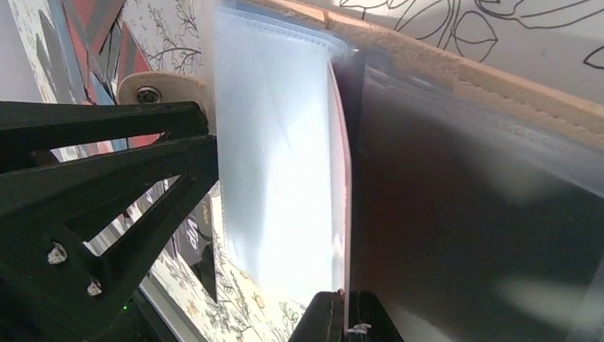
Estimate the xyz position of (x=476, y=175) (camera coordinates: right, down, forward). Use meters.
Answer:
(0.035, 0.001, 0.085)

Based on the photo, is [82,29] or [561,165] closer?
[561,165]

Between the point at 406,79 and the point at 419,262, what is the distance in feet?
0.145

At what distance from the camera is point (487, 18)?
7.5cm

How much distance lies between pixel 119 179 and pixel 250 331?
0.130 m

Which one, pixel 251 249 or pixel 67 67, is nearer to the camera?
pixel 251 249

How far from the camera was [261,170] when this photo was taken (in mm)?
143

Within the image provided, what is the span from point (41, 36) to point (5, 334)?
15.61 inches

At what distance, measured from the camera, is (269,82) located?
4.86 inches

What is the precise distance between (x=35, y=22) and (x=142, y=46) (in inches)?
12.05

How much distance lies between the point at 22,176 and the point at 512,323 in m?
0.137

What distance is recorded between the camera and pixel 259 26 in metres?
0.119

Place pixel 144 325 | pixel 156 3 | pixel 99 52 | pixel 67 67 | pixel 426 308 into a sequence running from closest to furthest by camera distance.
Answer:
pixel 426 308
pixel 156 3
pixel 99 52
pixel 67 67
pixel 144 325

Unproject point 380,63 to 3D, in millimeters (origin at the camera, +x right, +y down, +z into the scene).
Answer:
(18, -24, 96)

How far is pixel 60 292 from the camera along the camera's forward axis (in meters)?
0.144

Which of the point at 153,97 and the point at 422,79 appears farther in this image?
the point at 153,97

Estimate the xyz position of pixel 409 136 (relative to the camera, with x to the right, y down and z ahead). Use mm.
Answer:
(24, -8, 95)

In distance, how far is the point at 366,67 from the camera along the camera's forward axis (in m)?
0.099

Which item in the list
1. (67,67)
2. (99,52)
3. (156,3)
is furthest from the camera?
(67,67)

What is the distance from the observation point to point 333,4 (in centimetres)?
10.6

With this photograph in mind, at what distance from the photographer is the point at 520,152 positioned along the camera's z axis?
0.251ft

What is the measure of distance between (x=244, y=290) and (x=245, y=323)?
0.087ft

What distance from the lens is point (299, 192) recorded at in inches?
5.22
